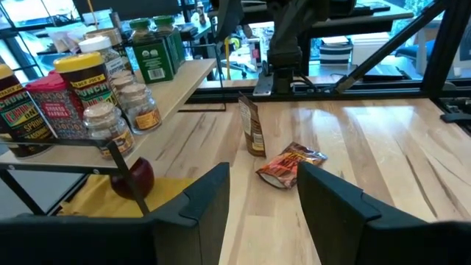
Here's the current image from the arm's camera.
<question>If a plate must go to the right of both the jar near (104,121) and the packet near (278,171) in the image, which one must it go beside, the packet near (278,171) or the jar near (104,121)? Format: JSON</question>
<answer>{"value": "the packet"}</answer>
<question>Would the jar near (104,121) survive a crop that discards the left half of the image? Format: JSON</question>
<answer>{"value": "no"}</answer>
<question>Hand placement for shoving the small dark red apple near (141,169) toward the gripper: left or right side of it, from the camera's view? Format: JSON</question>
<answer>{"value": "left"}</answer>
<question>A laser rangefinder at the camera fires one pulse that strikes both the small dark red apple near (141,169) and the jar near (104,121). Does the reflection off the small dark red apple near (141,169) come back earlier? Format: JSON</question>
<answer>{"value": "no"}</answer>
<question>Say the yellow cloth near (97,202) is blown rightward. Does it drift toward the middle or the edge of the image? Format: JSON</question>
<answer>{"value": "the middle"}</answer>
<question>Coming at the packet near (278,171) from the same side as the small dark red apple near (141,169): is that the right or left in the camera image? Format: JSON</question>
<answer>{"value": "left"}</answer>
